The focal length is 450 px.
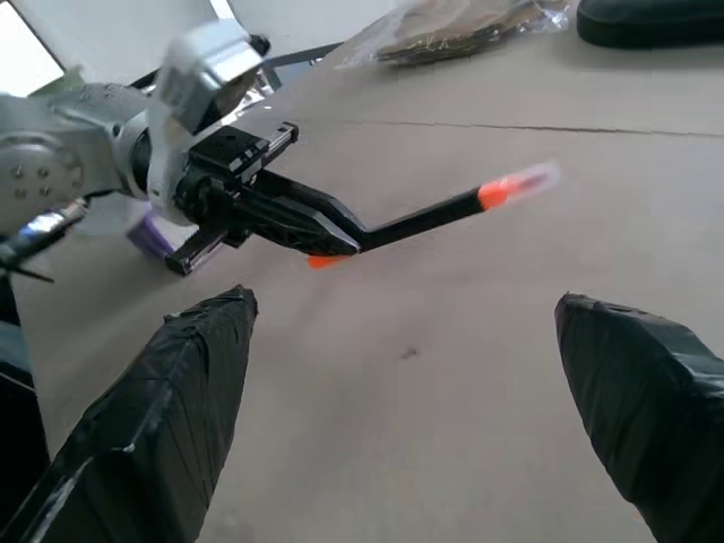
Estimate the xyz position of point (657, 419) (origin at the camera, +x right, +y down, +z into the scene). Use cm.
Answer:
(4.5, 2.2, 6.6)

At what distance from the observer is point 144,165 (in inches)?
9.77

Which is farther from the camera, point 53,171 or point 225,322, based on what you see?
point 53,171

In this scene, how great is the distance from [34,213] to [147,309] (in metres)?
0.12

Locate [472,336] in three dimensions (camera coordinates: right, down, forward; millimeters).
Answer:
(52, 30, 203)

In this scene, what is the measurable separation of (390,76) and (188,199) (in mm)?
349

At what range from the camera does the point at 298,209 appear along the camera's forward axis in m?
0.23

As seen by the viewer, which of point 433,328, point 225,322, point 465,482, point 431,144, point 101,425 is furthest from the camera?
point 431,144

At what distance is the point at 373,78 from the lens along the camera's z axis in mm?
518

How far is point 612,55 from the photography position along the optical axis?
333 millimetres

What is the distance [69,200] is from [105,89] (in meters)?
0.07

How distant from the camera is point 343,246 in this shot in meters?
0.23

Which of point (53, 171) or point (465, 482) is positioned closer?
point (465, 482)

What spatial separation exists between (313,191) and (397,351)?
0.09 m

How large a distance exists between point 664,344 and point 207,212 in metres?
0.22

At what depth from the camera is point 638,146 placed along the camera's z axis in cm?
24.0

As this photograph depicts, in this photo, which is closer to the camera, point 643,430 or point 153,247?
point 643,430

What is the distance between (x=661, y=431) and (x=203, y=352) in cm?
7.1

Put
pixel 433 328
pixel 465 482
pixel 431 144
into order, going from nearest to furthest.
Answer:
pixel 465 482
pixel 433 328
pixel 431 144

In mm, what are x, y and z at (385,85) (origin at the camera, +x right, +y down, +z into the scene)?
(31, -201, 484)

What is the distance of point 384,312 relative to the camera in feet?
0.76

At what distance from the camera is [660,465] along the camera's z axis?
0.07 metres

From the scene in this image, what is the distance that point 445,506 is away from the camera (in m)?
0.15
